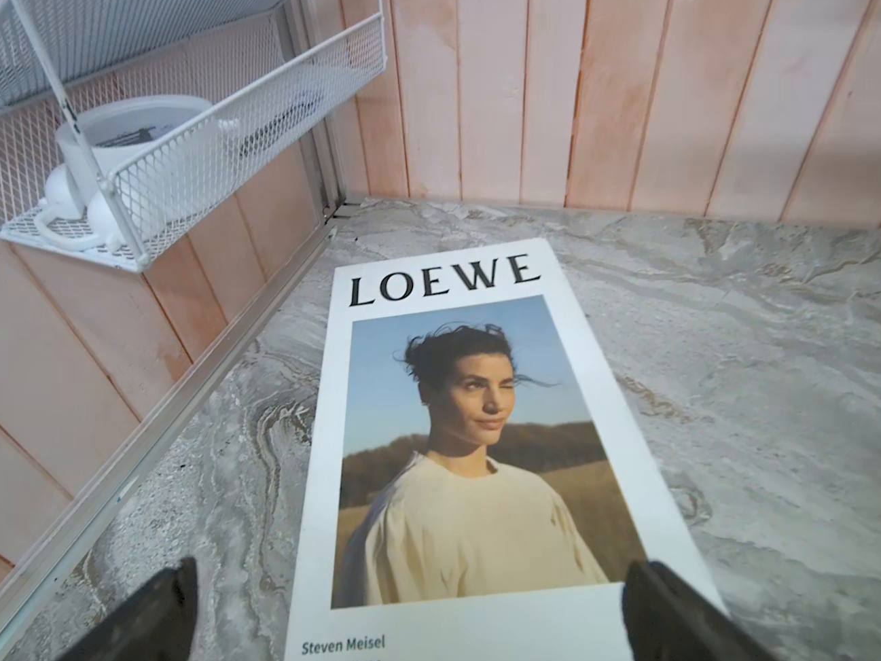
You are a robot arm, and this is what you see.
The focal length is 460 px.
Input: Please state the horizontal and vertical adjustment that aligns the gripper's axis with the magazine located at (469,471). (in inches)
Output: right 1.1 inches and down 3.0 inches
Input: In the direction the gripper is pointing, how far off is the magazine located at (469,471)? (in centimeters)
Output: around 10.7 centimeters
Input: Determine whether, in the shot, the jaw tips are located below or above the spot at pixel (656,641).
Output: above
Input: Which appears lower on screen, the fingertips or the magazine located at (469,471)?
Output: the fingertips
